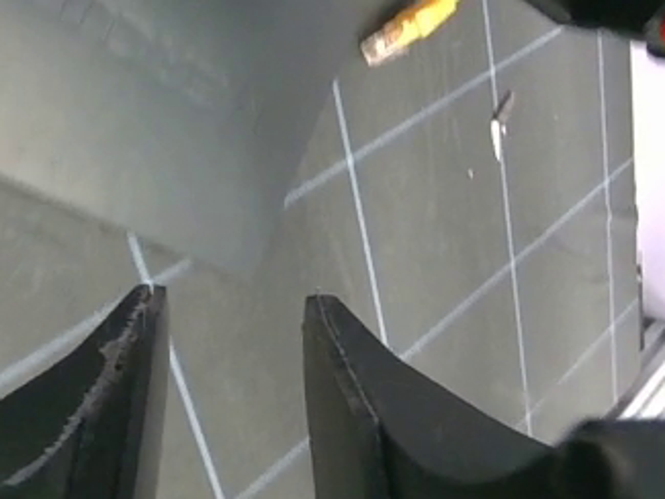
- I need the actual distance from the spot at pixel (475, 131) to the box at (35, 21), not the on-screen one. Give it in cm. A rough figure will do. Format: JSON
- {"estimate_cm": 24}
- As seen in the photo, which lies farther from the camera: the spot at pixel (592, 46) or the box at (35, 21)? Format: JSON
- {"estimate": "spot at pixel (592, 46)"}
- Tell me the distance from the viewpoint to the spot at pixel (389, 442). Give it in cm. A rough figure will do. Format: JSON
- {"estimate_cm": 8}
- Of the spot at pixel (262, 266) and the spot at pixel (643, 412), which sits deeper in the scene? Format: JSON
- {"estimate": "spot at pixel (643, 412)"}
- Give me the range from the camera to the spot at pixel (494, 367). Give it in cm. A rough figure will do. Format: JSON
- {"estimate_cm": 45}
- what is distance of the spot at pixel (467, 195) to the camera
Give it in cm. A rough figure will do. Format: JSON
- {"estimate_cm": 40}
